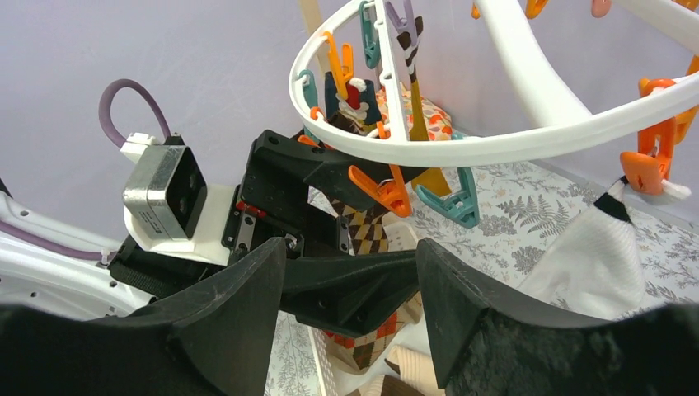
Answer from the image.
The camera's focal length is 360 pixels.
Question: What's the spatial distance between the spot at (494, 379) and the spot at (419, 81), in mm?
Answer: approx. 912 millimeters

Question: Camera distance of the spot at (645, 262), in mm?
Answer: approx. 557 millimeters

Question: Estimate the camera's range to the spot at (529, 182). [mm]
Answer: approx. 714 millimeters

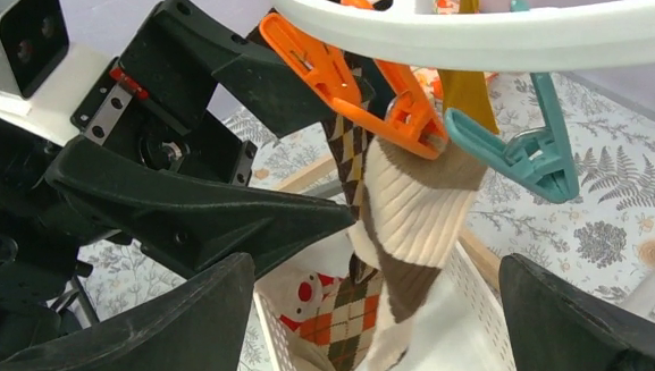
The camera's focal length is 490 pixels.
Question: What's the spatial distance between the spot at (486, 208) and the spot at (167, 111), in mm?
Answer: approx. 430 millimeters

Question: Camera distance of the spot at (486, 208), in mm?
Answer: approx. 589 millimeters

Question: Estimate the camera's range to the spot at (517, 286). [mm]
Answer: approx. 127 millimeters

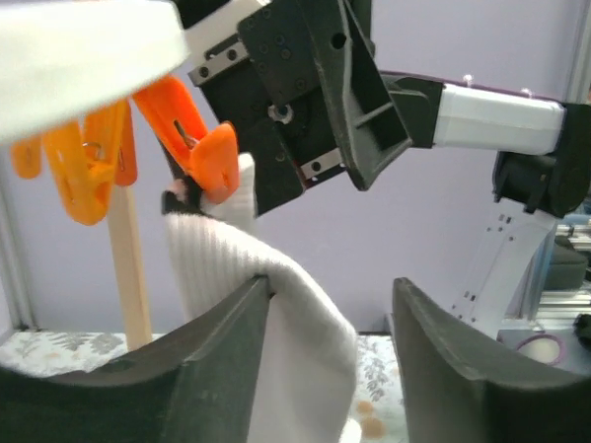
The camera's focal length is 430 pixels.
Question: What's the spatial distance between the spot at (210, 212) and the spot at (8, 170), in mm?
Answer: approx. 812 millimeters

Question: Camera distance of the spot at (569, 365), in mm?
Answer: approx. 707 millimeters

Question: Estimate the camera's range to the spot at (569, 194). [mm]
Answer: approx. 450 millimeters

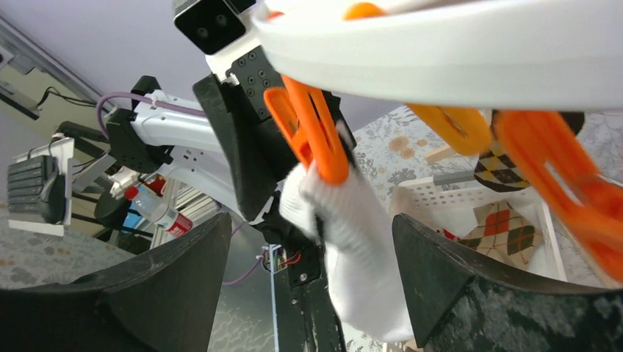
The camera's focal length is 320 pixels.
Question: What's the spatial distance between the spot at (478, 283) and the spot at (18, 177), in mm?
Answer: approx. 1001 millimeters

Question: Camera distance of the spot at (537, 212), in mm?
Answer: approx. 461 millimeters

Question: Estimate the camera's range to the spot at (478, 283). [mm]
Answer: approx. 72 millimeters

